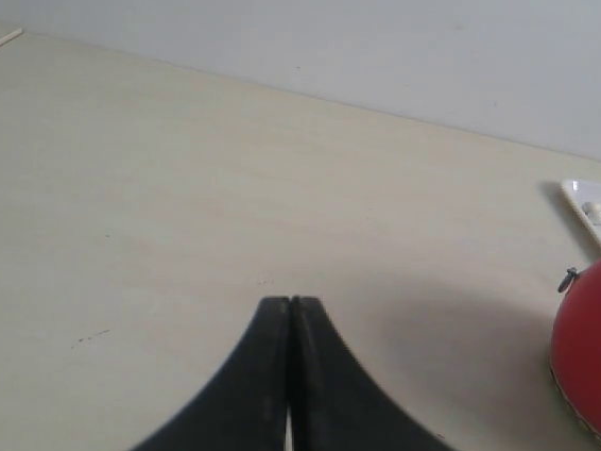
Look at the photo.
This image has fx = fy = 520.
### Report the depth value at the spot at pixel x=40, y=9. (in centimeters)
Approximately 61cm

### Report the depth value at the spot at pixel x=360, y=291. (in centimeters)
Approximately 40cm

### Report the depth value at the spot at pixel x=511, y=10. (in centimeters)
Approximately 57cm

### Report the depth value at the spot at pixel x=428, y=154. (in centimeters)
Approximately 60cm

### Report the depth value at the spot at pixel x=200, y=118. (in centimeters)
Approximately 56cm

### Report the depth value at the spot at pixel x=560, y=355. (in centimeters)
Approximately 35cm

